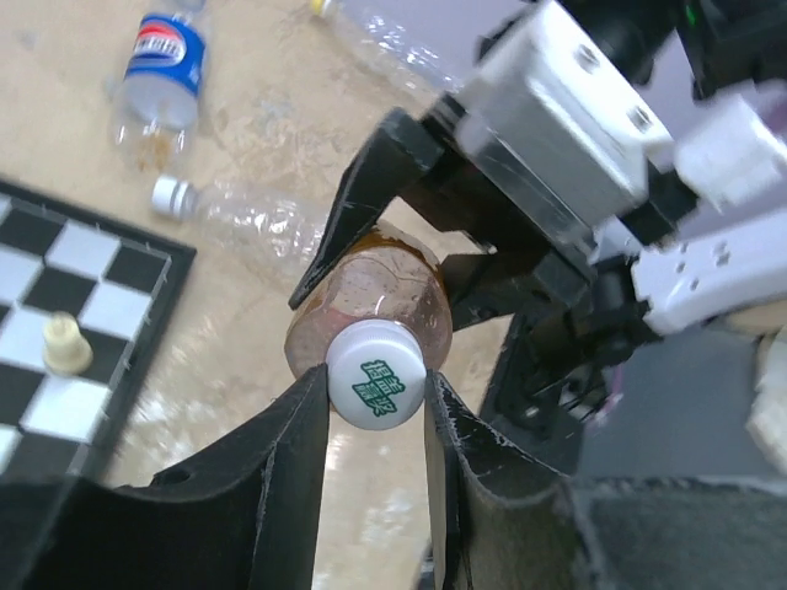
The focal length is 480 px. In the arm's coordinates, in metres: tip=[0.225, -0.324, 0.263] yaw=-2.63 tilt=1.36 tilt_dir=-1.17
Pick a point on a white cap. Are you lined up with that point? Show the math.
White cap: at (375, 359)
Spot straight below the gripper: (374, 377)
Offset right in the image ≈ -0.005 m
Offset up in the image ≈ 0.002 m
Image right, in the arm's axes = (cos(yaw), sin(yaw)) = (cos(-2.63), sin(-2.63)) = (-0.872, -0.490)
Image up, in the arm's axes = (-sin(yaw), cos(yaw)) = (0.490, -0.872)
Move = offset right * image right + offset up * image up = -0.005 * (-0.872, -0.490) + 0.002 * (0.490, -0.872) = (0.005, 0.001) m
New position = tip + move = (0.225, -0.324) + (0.005, 0.001) = (0.230, -0.323) m
Length of the move = sqrt(0.005^2 + 0.001^2) = 0.005 m
Lined up (within 0.02 m)? 0.005 < 0.02, so yes
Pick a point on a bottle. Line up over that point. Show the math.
Bottle: at (156, 97)
Spot straight below the gripper: (374, 377)
Offset right in the image ≈ -0.112 m
Offset up in the image ≈ 0.280 m
Image right, in the arm's axes = (cos(yaw), sin(yaw)) = (cos(-2.63), sin(-2.63)) = (-0.872, -0.490)
Image up, in the arm's axes = (-sin(yaw), cos(yaw)) = (0.490, -0.872)
Move = offset right * image right + offset up * image up = -0.112 * (-0.872, -0.490) + 0.280 * (0.490, -0.872) = (0.235, -0.189) m
New position = tip + move = (0.225, -0.324) + (0.235, -0.189) = (0.460, -0.513) m
Length of the move = sqrt(0.235^2 + (-0.189)^2) = 0.302 m
Lined up already (within 0.02 m)? 0.302 >= 0.02, so no
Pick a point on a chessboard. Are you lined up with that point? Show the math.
Chessboard: at (86, 264)
Spot straight below the gripper: (374, 377)
Offset right in the image ≈ -0.124 m
Offset up in the image ≈ 0.132 m
Image right, in the arm's axes = (cos(yaw), sin(yaw)) = (cos(-2.63), sin(-2.63)) = (-0.872, -0.490)
Image up, in the arm's axes = (-sin(yaw), cos(yaw)) = (0.490, -0.872)
Move = offset right * image right + offset up * image up = -0.124 * (-0.872, -0.490) + 0.132 * (0.490, -0.872) = (0.173, -0.054) m
New position = tip + move = (0.225, -0.324) + (0.173, -0.054) = (0.398, -0.378) m
Length of the move = sqrt(0.173^2 + (-0.054)^2) = 0.181 m
Lined up (within 0.02 m)? 0.181 >= 0.02, so no
